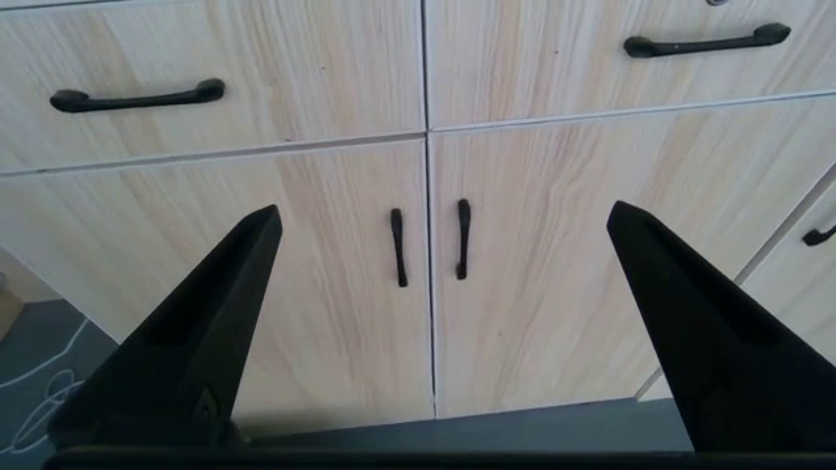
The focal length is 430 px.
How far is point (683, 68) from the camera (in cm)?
38.1
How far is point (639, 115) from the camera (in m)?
0.416
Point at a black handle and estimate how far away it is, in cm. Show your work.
Pixel: (771, 34)
Edge pixels: (625, 48), (789, 33)
Span in pixels = √((789 - 625)² + (48 - 33)²) = 165 px
Actual span ≈ 13.6 cm
Distance from the camera = focal length × actual span / span in pixels = 430 × 13.6 / 165 = 35.4 cm
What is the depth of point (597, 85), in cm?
38.3
